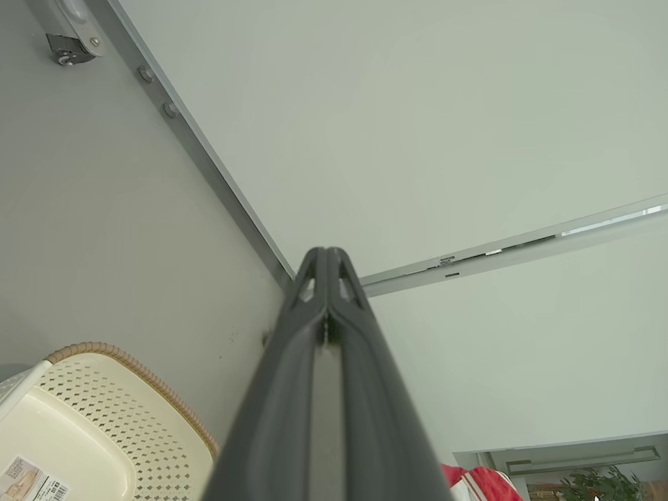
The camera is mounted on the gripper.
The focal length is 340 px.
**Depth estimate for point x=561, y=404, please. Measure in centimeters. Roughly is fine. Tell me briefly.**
Along the camera's viewing axis, point x=561, y=404 is 119 cm out.

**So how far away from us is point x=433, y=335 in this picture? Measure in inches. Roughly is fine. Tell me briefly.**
Point x=433, y=335 sits 41 in from the camera.

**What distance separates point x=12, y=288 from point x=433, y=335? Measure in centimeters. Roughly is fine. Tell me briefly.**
The estimated distance from point x=433, y=335 to point x=12, y=288 is 99 cm.

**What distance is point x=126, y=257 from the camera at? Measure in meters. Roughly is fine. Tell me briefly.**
From the lens, point x=126, y=257 is about 0.58 m away.

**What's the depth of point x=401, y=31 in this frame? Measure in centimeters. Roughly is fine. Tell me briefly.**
The distance between the lens and point x=401, y=31 is 59 cm.

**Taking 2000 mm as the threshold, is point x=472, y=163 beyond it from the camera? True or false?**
False.

